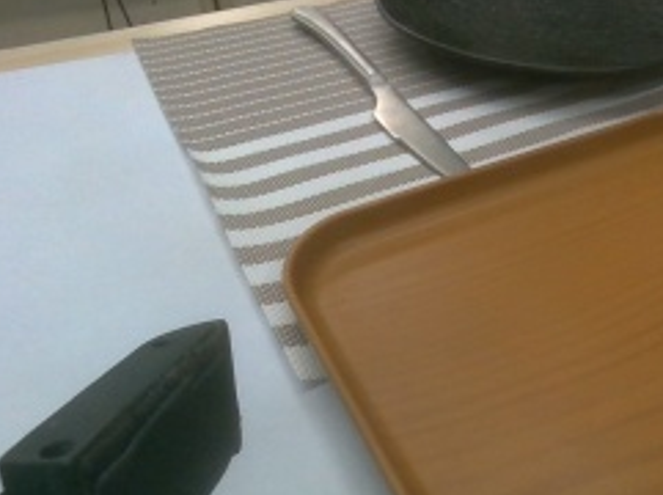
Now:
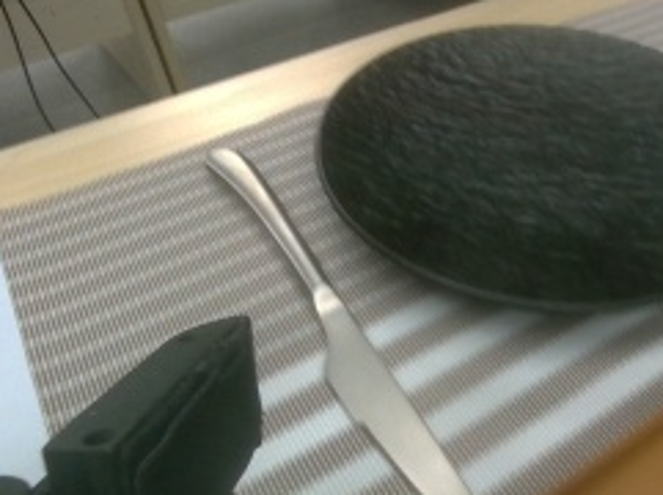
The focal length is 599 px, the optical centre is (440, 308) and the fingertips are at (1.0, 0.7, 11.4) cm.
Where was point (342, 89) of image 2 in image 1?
out of view
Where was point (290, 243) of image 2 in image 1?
[353, 55]
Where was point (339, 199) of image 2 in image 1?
[392, 14]
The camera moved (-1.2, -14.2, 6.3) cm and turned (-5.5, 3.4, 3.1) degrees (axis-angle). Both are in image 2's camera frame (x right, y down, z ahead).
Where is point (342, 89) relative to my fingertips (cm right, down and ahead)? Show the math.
In image 1: out of view, so can't triangulate
Depth ≈ 29.1 cm
Right of the camera = (x - centre x) · depth / focal length = (342 - 440) · 29.1 / 599 = -4.8 cm
Down from the camera = (y - centre y) · depth / focal length = (89 - 308) · 29.1 / 599 = -10.6 cm
Offset = (right, down, depth) - fingertips = (-4.8, -10.6, 29.1) - (1.0, 0.7, 11.4) = (-5.8, -11.3, 17.7) cm
Between the fingers? no
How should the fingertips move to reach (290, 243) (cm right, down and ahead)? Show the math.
In image 1: (353, 55)
Lens distortion: small
Corrected for the turn = (353, 55) rotated by (5.5, -3.4, -3.1) degrees = (295, -13)
Parallax in y = -13 - 243 = -256 px
Pixels from centre = -13 - 308 = -321 px
Depth = (focal length · move down - pixels from centre · move ahead) / parallax = (599 · (-14.2) - (-321) · 6.3) / (-256) = (-8505.8 - (-2022.3)) / (-256) = -6483.5 / (-256) = 25.3 cm
Right of the camera = (x - centre x) · depth / focal length = (290 - 440) · 25.3 / 599 = -6.3 cm
Down from the camera = (y - centre y) · depth / focal length = (243 - 308) · 25.3 / 599 = -2.7 cm
Offset = (right, down, depth) - fingertips = (-6.3, -2.7, 25.3) - (1.0, 0.7, 11.4) = (-7.3, -3.4, 13.9) cm
Between the fingers? no
